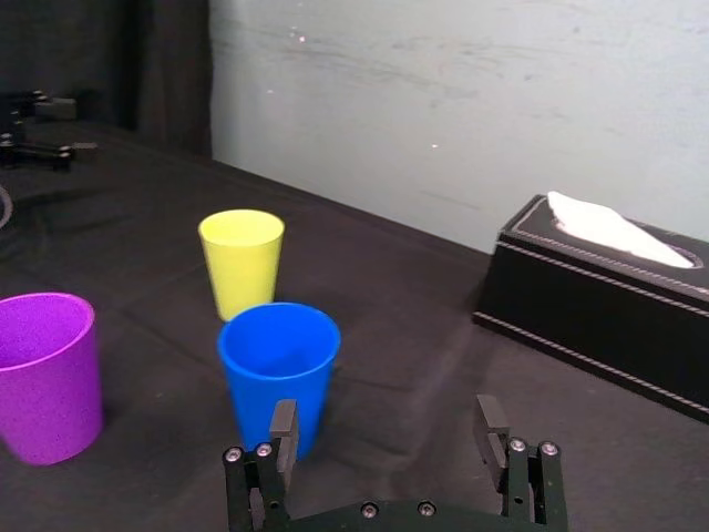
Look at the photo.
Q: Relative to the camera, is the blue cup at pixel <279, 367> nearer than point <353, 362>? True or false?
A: true
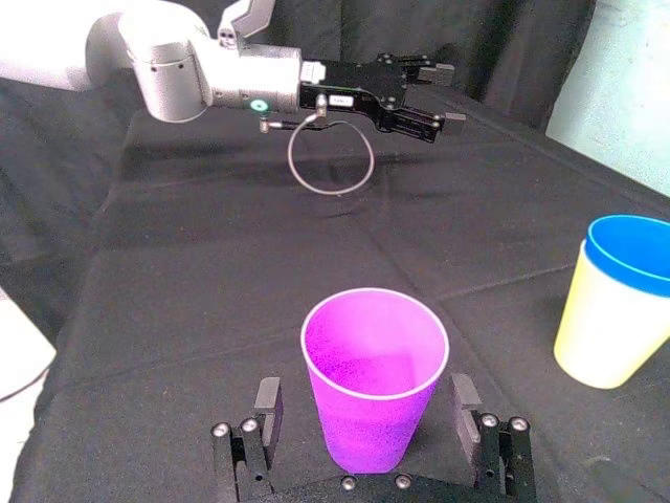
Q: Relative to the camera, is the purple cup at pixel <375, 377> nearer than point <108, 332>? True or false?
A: true
